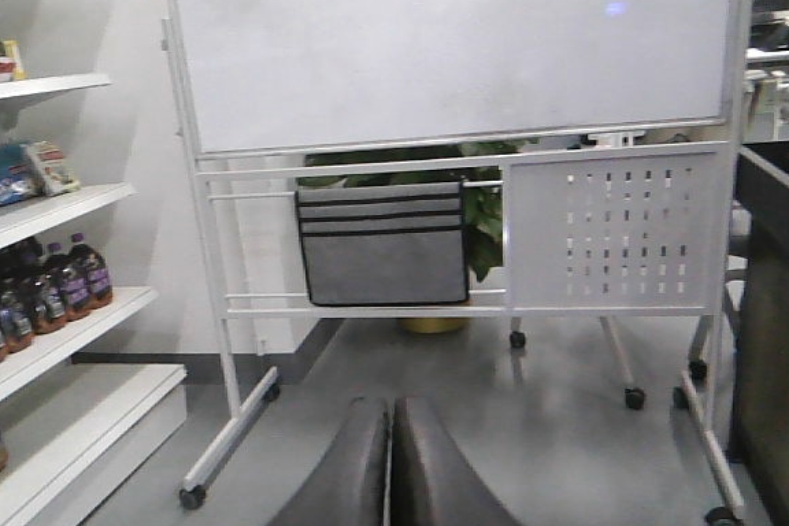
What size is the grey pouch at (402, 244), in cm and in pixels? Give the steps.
True size ≈ 39.1 cm
Edge pixels: (302, 250), (462, 242)
Size in the image = √((462 − 302)² + (250 − 242)²) = 160 px
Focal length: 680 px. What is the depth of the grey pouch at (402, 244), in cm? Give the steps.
Depth = focal length × true size / size in the image = 680 × 39.1 / 160 = 166.2 cm
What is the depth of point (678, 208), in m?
1.461
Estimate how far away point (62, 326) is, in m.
1.721
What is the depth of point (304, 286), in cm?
225.6
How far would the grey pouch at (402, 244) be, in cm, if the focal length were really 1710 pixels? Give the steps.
Depth = focal length × true size / size in the image = 1710 × 39.1 / 160 = 417.9 cm
